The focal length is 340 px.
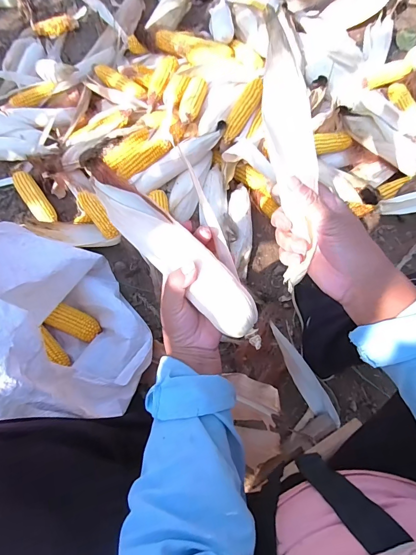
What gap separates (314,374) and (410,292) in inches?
15.75

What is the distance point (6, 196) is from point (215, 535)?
0.865 m

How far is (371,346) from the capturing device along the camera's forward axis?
309 mm

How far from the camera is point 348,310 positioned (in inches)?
12.79

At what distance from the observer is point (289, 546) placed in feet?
0.973

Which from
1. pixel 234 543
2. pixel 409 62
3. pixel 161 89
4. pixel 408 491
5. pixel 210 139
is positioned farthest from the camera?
pixel 409 62

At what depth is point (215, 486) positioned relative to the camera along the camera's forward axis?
0.294 metres

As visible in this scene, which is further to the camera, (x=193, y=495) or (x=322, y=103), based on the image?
(x=322, y=103)

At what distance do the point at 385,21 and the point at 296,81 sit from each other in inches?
36.84

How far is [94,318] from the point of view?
0.713 m

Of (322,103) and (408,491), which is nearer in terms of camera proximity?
(408,491)

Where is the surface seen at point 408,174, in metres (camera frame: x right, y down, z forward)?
(0.451, -0.233, 0.759)

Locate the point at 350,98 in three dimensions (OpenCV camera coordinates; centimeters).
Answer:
(36.2, -45.4, 85.3)

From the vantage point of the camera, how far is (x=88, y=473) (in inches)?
12.42

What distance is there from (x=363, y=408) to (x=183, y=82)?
826mm

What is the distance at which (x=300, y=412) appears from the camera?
0.662 metres

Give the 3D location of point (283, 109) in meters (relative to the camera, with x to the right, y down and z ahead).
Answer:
(0.070, -0.157, 0.315)

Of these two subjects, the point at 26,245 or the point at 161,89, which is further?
the point at 161,89

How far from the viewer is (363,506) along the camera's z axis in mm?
285

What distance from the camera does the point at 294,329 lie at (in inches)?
28.34

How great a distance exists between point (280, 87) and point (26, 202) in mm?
681

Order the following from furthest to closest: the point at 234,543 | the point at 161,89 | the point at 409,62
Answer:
1. the point at 409,62
2. the point at 161,89
3. the point at 234,543

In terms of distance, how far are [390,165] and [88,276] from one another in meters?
0.716
